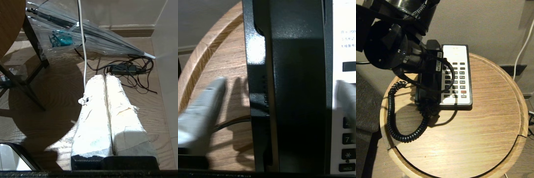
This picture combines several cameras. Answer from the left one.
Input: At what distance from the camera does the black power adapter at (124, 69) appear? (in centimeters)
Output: Estimated at 75.1 cm.
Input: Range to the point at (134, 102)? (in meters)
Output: I'd estimate 0.718 m.
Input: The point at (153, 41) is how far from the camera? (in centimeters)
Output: Its depth is about 79.5 cm.
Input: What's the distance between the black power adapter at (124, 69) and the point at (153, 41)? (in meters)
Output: That's roughly 0.220 m.
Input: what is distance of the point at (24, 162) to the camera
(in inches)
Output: It's 15.3 in away.
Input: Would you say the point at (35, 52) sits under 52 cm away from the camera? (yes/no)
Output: No.
